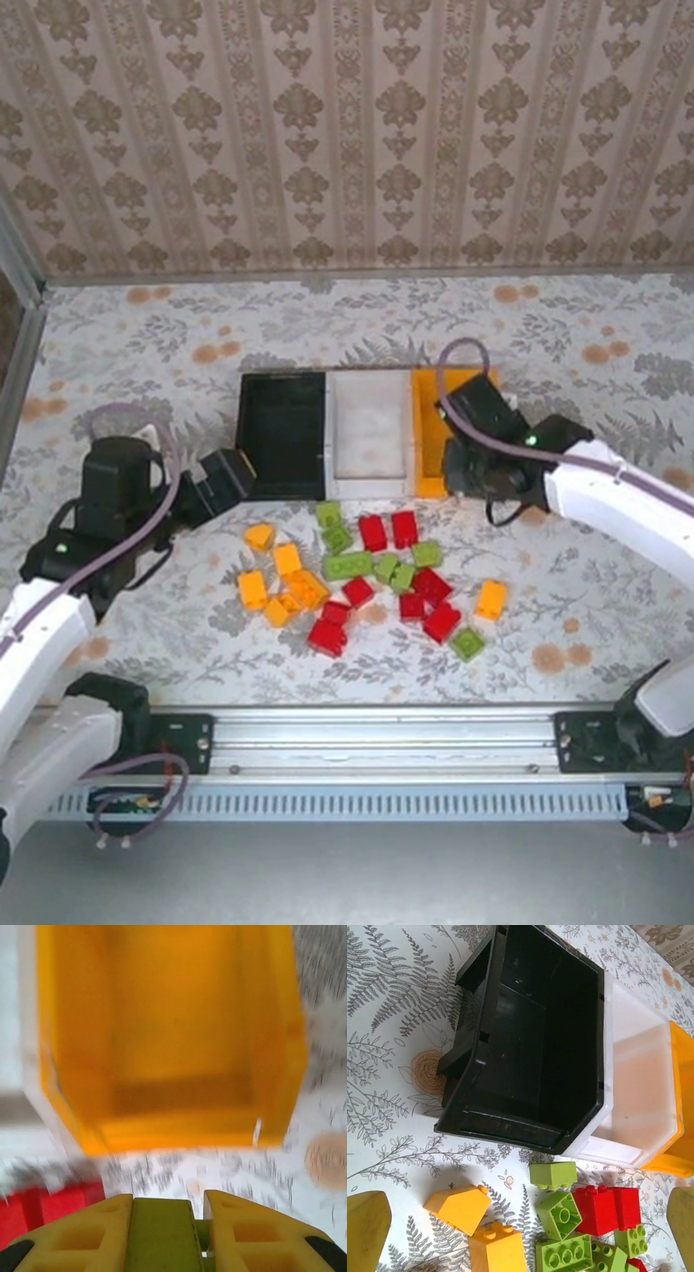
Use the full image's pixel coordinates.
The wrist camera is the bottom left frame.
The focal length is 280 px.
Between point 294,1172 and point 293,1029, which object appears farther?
point 294,1172

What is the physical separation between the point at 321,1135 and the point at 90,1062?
158 millimetres

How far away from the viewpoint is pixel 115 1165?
208mm

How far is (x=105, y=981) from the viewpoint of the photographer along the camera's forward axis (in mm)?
197

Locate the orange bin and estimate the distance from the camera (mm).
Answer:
(169, 1033), 203 mm

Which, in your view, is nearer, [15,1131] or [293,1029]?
[293,1029]

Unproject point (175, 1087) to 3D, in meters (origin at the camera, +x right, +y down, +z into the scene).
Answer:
(0.002, -0.007, 0.201)

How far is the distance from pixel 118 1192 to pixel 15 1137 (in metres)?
0.08

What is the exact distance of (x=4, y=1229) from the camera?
0.599 feet

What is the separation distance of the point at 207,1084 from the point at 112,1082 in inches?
2.64

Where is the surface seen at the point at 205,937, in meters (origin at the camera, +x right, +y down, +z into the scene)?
(0.023, -0.116, 0.203)

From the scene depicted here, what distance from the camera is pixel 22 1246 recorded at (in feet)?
0.20

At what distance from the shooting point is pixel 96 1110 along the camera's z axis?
0.17 m

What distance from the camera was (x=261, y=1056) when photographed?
0.607 feet

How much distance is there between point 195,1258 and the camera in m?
0.07

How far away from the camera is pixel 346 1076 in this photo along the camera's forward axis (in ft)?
0.63

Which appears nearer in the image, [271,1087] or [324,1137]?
[271,1087]

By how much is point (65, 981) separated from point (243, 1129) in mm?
126
